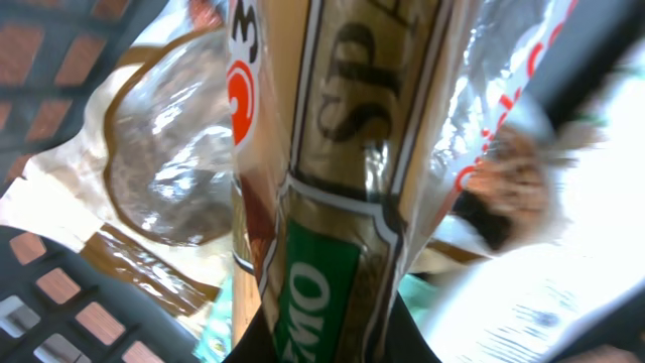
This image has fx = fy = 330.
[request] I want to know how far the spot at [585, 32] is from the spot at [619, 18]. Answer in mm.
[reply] 10 mm
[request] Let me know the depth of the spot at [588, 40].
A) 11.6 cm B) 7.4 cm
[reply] A)
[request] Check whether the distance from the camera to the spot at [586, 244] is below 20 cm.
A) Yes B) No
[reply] A)
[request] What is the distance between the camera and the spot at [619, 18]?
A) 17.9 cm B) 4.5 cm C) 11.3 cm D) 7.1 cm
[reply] C)
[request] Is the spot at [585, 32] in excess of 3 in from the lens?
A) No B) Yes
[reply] B)
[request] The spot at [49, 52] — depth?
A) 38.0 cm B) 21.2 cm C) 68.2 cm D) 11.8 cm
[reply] D)
